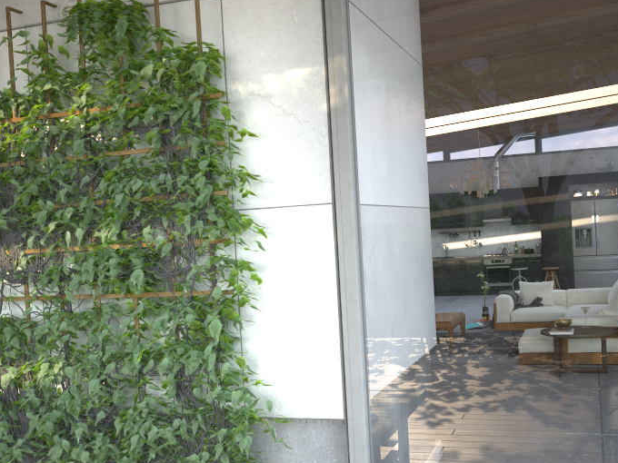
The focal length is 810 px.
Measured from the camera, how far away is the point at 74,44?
3.89 meters

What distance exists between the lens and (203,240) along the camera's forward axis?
3524 millimetres

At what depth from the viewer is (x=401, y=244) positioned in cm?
340

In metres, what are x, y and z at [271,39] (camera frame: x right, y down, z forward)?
(-0.17, -0.84, 3.56)

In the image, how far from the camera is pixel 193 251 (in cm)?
354

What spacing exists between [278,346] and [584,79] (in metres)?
1.68

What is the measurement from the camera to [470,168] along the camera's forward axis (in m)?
3.30

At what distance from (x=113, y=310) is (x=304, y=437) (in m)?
1.05

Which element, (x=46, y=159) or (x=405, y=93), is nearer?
(x=405, y=93)

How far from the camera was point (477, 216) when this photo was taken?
3.30m

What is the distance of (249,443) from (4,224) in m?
1.53

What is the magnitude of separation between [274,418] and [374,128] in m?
1.39

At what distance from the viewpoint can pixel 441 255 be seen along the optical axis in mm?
3349

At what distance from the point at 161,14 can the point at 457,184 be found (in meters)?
1.58

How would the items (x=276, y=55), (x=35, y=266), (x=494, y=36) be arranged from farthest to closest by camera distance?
(x=35, y=266)
(x=276, y=55)
(x=494, y=36)

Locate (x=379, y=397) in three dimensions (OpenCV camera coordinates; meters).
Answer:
(0.30, 0.71, 3.44)

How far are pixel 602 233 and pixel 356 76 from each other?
1.19 m

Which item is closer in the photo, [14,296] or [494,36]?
[494,36]

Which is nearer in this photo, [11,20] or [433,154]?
[433,154]

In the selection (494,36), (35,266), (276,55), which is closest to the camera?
(494,36)

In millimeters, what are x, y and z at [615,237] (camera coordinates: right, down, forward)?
(1182, 24, 3126)

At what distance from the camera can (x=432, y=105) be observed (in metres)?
3.35

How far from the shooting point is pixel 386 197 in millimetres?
3419
